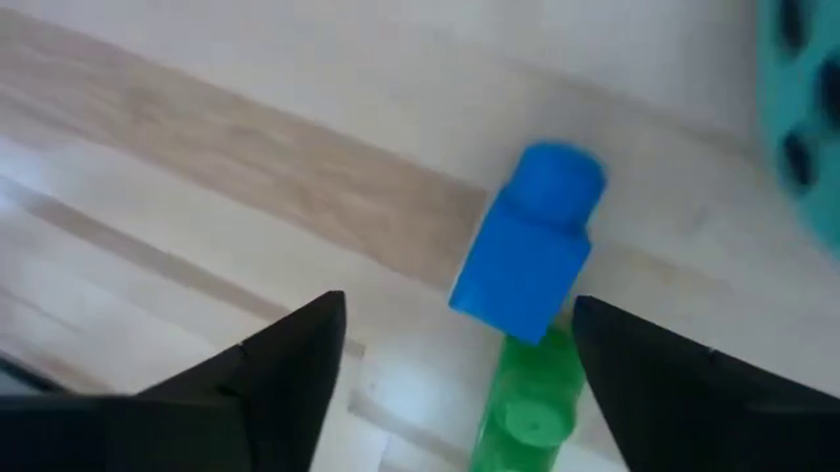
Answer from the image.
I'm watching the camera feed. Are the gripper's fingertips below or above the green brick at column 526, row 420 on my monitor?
The gripper's fingertips appear above the green brick at column 526, row 420 in the image.

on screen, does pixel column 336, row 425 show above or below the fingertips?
Pixel column 336, row 425 appears below the fingertips in the picture.

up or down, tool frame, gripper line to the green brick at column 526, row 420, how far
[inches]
Offset is 2 in down.

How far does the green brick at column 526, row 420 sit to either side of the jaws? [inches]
My estimate is 1 in to the right.

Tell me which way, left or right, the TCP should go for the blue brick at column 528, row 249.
Looks like right.

